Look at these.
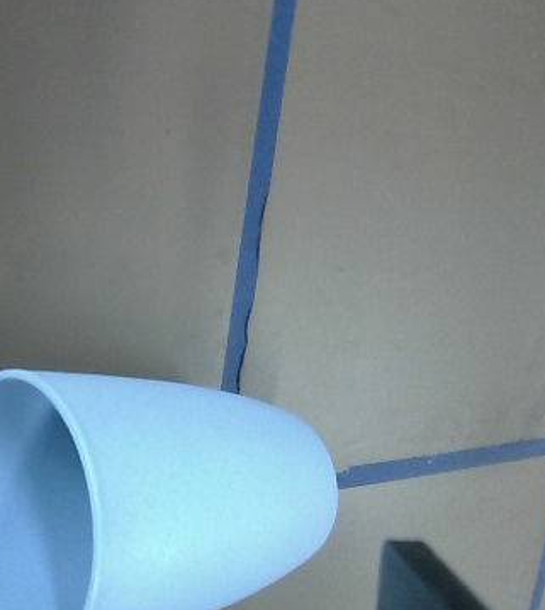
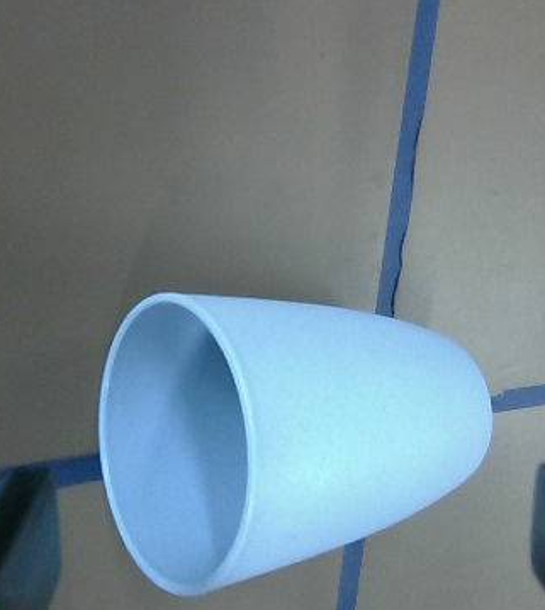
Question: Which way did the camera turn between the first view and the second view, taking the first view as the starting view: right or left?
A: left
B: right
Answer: A

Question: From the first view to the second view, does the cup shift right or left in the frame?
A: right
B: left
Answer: A

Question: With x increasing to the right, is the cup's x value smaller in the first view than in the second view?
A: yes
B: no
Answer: A

